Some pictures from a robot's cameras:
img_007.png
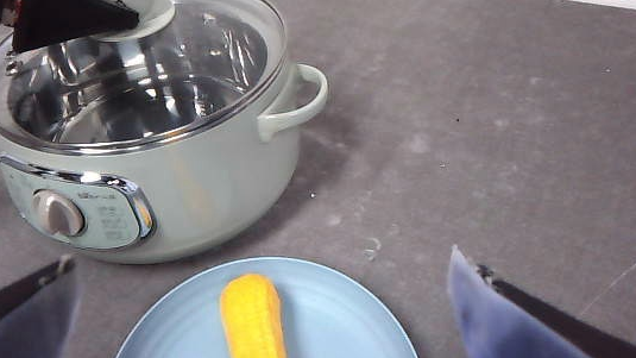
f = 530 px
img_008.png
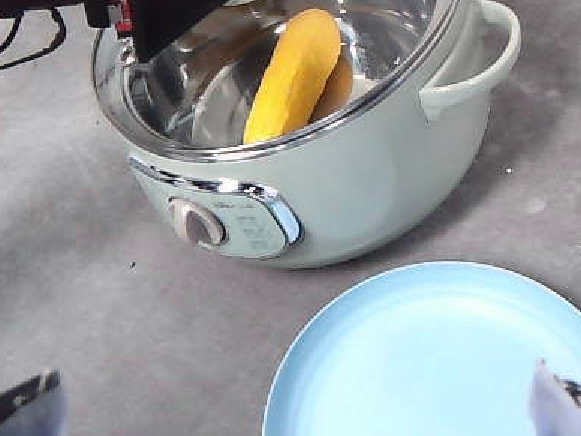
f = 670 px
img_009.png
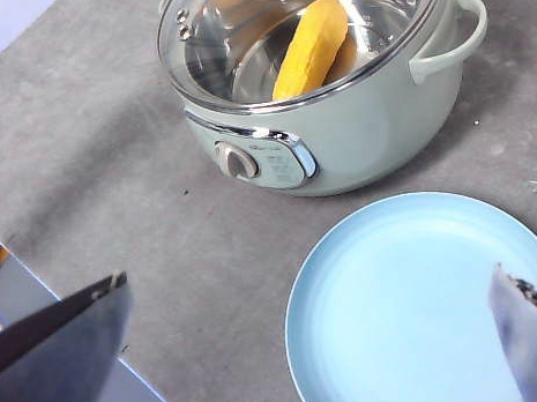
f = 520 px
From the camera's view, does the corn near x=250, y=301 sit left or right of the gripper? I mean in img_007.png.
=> left
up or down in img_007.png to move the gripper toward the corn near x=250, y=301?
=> down
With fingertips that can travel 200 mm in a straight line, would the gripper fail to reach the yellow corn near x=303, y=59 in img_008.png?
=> yes
